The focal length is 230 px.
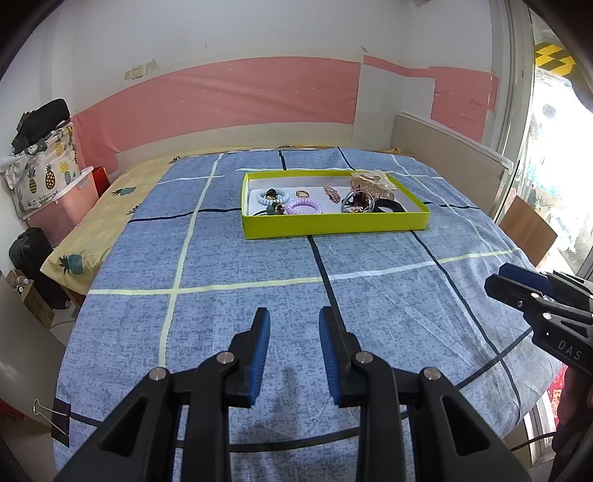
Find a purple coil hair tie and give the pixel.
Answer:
(304, 206)

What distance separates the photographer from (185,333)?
0.597 ft

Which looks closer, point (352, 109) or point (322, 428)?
point (322, 428)

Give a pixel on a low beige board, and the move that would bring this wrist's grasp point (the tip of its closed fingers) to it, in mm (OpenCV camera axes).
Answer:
(444, 152), offset (795, -572, 781)

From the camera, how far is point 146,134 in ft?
3.818

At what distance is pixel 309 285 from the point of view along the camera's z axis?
230mm

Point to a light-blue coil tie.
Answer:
(273, 196)

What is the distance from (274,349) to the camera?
178 mm

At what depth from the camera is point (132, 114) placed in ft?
3.402

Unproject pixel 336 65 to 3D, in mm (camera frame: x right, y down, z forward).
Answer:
(273, -1191, 1047)

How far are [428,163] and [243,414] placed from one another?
1.392m

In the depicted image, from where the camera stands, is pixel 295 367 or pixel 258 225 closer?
pixel 295 367

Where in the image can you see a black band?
(387,205)

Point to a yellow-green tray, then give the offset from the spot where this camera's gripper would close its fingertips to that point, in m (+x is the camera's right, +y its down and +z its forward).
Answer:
(333, 224), offset (0.052, -0.073, 0.157)

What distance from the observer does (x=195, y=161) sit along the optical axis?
0.524 meters

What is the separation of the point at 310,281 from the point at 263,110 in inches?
54.19

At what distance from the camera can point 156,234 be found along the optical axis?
0.290 m

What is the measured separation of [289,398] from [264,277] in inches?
5.04

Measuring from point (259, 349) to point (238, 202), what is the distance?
12.11 inches

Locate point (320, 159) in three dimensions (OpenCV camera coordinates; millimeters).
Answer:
(64, -229, 515)

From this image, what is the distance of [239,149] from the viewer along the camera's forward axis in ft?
4.441

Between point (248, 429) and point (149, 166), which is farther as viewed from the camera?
point (149, 166)
